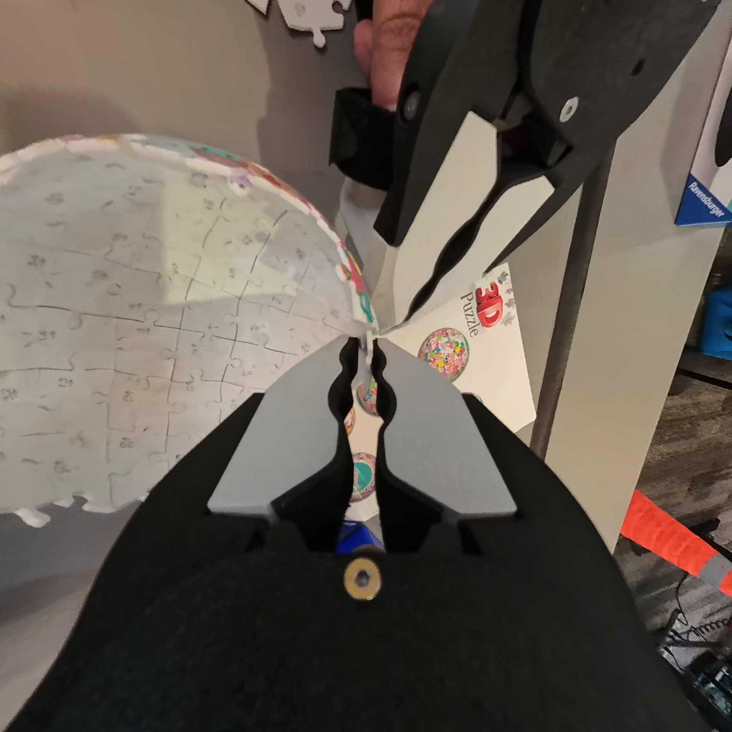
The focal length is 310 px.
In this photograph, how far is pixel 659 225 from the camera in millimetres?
257

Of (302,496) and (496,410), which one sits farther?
(496,410)

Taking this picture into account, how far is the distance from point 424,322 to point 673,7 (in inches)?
6.19

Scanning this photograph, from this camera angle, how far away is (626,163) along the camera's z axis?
229mm

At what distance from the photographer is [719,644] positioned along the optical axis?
286.3 cm

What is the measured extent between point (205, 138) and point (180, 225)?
2.30 inches

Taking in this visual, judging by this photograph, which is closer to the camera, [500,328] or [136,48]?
[136,48]

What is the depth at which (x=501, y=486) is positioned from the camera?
0.068m

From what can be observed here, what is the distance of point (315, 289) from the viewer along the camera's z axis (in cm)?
15.2

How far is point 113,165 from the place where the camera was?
86 millimetres

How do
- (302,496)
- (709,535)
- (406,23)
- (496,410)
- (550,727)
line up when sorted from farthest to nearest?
(709,535), (496,410), (406,23), (302,496), (550,727)

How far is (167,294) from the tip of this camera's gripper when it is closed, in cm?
9.9

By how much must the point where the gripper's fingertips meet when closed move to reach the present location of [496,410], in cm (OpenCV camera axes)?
(11.4, 4.8, 12.3)

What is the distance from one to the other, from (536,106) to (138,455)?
7.63 inches

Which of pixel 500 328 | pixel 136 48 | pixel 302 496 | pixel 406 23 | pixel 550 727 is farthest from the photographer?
pixel 500 328

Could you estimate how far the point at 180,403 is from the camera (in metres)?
0.160

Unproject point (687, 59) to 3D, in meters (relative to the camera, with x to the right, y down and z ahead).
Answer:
(0.227, -0.217, 0.217)

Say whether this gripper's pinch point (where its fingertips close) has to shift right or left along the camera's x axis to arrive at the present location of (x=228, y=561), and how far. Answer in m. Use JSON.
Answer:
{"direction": "left", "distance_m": 0.022}

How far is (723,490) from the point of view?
194.8 centimetres

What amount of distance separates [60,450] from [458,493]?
0.453 ft

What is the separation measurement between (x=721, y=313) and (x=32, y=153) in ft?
6.448

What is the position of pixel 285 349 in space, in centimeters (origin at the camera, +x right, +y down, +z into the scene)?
(-4.6, -1.0, 17.7)

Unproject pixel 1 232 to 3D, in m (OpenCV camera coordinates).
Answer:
(-0.107, -0.039, 0.090)

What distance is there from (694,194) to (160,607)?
1.305 ft

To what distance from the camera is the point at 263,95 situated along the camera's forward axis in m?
0.153

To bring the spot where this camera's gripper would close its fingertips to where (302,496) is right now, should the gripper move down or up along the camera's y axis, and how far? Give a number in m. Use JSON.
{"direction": "down", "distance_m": 0.038}

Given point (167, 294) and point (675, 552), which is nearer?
point (167, 294)
